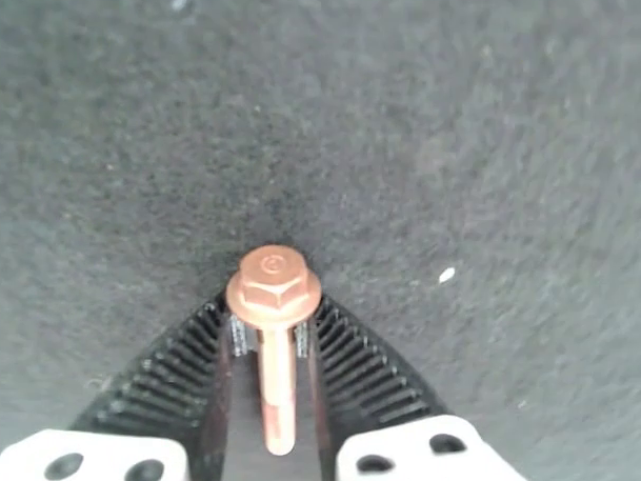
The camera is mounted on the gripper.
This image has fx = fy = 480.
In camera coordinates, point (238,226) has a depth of 12.2 centimeters.
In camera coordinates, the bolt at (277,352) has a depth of 11.7 centimeters.
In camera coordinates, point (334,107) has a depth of 10.1 centimeters.
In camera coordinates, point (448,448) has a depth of 8.1 centimeters.
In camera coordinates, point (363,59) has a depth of 9.4 centimeters.
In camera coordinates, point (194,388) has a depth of 9.3 centimeters.
